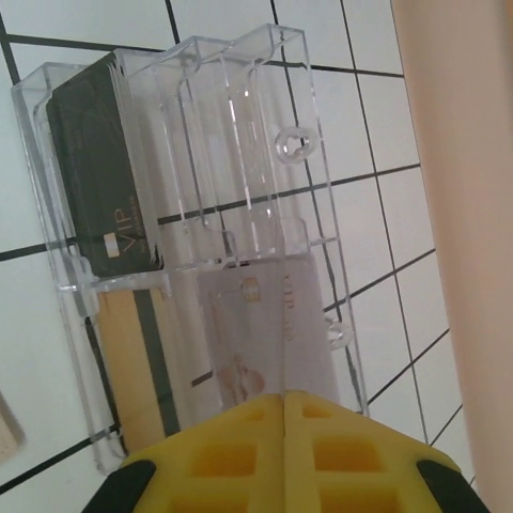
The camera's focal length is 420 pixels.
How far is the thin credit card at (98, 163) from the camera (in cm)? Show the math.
Physical span: about 9.2 cm
Opposite edges: (79, 73), (122, 274)
Span in pixels = sqrt((122 - 79)^2 + (274 - 73)^2) = 206 px
Depth = focal length * physical span / span in pixels = 420 * 9.2 / 206 = 18.8 cm
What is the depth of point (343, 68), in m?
0.388
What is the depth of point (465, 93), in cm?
45.6
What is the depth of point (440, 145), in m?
0.484
